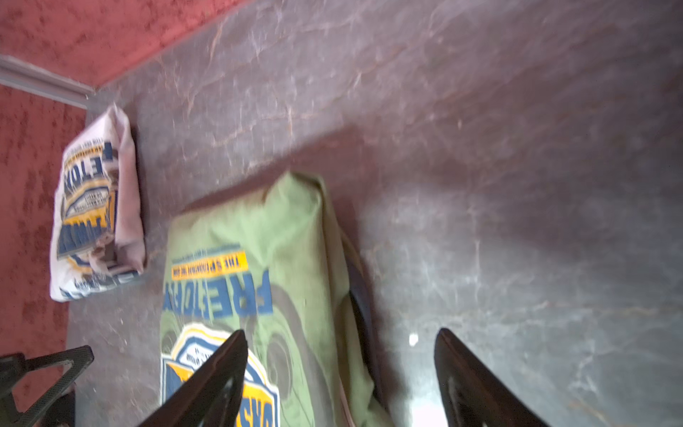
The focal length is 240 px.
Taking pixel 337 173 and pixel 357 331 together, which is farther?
pixel 337 173

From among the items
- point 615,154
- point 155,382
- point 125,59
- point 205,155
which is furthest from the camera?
point 125,59

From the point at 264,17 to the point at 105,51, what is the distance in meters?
0.353

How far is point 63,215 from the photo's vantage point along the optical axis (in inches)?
15.58

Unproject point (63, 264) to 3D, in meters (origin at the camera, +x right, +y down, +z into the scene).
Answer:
(-0.432, 0.084, 0.378)

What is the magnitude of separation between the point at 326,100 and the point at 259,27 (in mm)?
122

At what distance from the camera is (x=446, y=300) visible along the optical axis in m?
0.145

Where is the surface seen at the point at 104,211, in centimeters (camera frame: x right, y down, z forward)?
(-32.7, 0.5, 33.7)

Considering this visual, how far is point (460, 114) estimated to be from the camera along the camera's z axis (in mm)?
147

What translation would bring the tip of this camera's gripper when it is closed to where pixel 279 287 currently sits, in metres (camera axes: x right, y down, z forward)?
(-0.036, -0.002, 0.062)

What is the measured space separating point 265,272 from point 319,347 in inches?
2.29

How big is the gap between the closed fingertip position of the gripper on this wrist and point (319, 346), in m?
0.048

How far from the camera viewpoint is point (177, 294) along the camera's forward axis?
21.8cm

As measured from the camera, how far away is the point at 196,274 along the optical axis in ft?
0.653

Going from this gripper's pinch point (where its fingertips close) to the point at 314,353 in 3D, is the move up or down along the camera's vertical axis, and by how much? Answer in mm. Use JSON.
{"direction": "down", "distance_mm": 27}

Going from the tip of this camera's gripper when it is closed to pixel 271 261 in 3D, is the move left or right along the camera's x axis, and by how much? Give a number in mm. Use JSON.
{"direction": "left", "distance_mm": 43}

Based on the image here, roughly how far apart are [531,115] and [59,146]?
78.9 centimetres

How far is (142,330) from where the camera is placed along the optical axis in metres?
0.325

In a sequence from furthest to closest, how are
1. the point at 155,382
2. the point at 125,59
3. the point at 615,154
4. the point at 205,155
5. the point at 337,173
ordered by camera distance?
1. the point at 125,59
2. the point at 155,382
3. the point at 205,155
4. the point at 337,173
5. the point at 615,154

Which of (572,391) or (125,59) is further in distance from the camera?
(125,59)

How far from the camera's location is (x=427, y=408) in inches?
5.78

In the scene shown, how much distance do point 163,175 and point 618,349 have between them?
432mm

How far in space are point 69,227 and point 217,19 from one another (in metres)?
0.382

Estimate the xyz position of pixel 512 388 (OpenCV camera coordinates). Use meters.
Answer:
(0.093, 0.089, 0.127)

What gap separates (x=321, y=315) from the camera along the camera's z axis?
0.450 feet

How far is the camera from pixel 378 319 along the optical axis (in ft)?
0.543

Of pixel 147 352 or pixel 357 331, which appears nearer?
pixel 357 331
